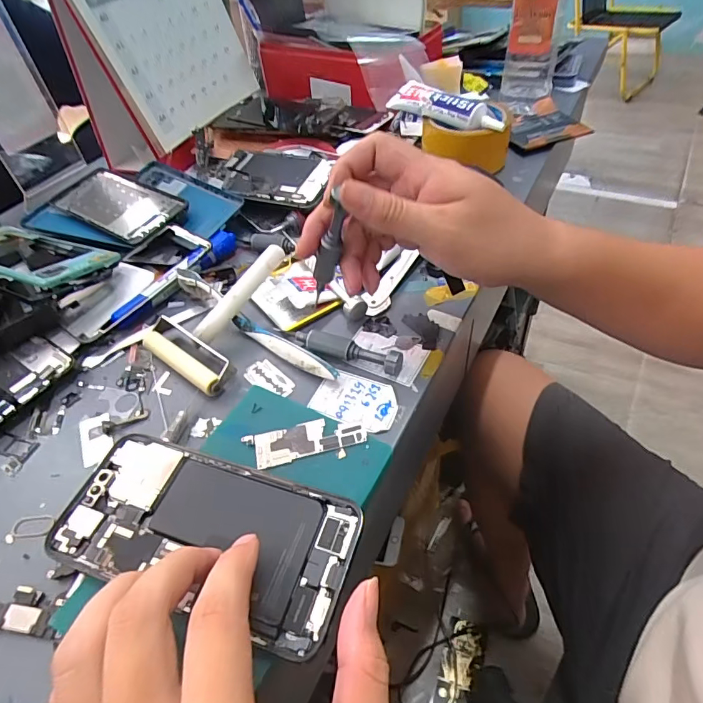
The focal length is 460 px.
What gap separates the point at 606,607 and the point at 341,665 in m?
0.38

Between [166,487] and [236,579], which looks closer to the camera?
[236,579]

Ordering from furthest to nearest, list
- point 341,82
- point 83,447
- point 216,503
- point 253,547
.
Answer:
point 341,82 → point 83,447 → point 216,503 → point 253,547

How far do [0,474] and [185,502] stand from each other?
14.6cm

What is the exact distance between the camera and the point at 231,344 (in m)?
0.37

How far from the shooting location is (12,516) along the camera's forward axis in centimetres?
28.1

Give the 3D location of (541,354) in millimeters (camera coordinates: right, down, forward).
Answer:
(502, 9, 1216)

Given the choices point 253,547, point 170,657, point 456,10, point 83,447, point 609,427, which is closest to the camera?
point 170,657

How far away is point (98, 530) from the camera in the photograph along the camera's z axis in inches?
9.72

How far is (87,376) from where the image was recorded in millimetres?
355

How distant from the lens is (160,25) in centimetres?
52.1

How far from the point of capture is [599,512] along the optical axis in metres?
0.48

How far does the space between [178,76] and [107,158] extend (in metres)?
0.14

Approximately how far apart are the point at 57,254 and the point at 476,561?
872 mm

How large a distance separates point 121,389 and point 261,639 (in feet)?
0.70

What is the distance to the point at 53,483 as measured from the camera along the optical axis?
0.969 ft

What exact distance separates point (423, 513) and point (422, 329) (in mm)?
699

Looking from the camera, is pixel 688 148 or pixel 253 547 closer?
pixel 253 547

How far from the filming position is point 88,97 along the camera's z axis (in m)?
0.53

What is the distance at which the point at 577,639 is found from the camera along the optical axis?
45.2 cm

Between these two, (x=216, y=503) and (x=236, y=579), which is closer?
(x=236, y=579)

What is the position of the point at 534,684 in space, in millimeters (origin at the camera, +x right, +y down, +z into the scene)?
(308, 562, 776)

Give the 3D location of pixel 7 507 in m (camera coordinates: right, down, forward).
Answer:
(-0.214, 0.097, 0.285)
